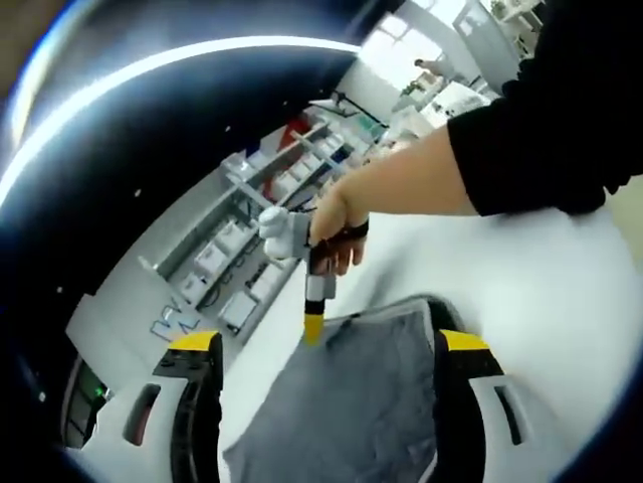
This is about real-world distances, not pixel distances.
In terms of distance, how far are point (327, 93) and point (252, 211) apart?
3.946 meters

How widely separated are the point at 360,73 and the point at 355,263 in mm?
5714

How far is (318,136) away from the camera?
4.005 m

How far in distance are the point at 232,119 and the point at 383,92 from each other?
3664 millimetres

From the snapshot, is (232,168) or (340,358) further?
(232,168)

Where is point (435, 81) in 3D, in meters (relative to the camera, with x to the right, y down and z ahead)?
(1.734, -2.508, 2.319)

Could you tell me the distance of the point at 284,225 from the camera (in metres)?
0.296

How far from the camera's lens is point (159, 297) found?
197.8 cm

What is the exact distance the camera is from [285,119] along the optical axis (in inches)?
159.72

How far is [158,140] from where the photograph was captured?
1651 millimetres

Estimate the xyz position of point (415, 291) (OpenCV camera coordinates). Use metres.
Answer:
(0.107, 0.059, 0.233)

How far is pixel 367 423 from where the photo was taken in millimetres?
136

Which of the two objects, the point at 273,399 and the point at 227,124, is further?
the point at 227,124

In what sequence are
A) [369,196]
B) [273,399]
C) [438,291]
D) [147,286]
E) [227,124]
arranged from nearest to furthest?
[438,291] → [369,196] → [273,399] → [147,286] → [227,124]

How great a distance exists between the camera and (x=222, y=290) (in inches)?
95.64

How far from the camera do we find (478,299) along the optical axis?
144 mm

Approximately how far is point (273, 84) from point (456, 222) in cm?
375.7

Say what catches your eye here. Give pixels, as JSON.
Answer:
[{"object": "dark-sleeved forearm", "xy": [543, 131]}]
